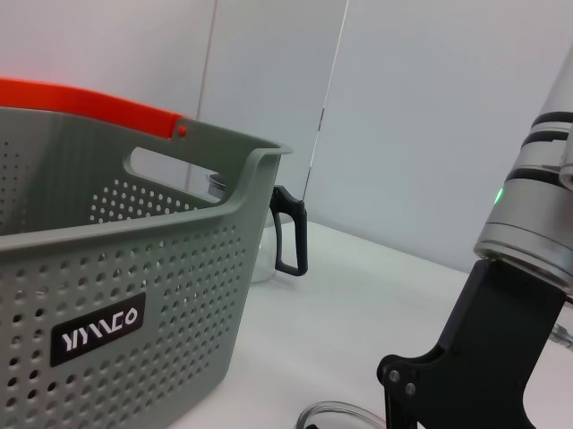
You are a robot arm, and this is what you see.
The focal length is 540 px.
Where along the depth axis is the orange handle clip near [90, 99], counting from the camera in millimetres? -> 504
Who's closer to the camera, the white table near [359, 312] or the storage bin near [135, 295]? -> storage bin
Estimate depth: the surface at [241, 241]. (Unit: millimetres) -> 375
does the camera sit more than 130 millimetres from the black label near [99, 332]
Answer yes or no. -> Yes.
